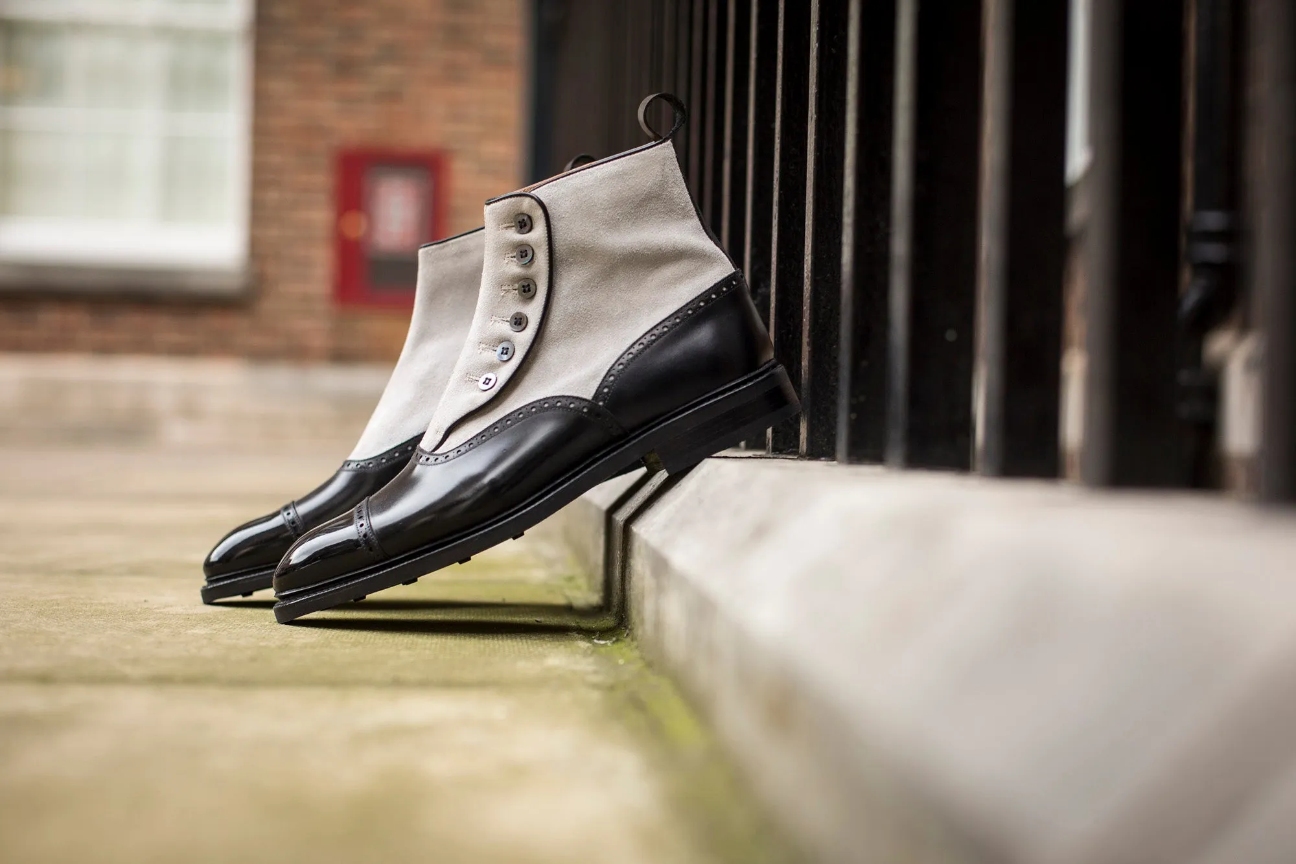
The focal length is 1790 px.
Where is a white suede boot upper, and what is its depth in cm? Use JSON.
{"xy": [579, 286], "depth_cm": 105.3}
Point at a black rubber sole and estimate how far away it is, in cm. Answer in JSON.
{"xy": [656, 440], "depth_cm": 105.0}
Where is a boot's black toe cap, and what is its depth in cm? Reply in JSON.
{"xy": [323, 555], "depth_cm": 102.5}
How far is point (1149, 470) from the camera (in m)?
0.71
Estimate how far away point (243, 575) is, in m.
1.14
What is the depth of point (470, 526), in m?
1.02
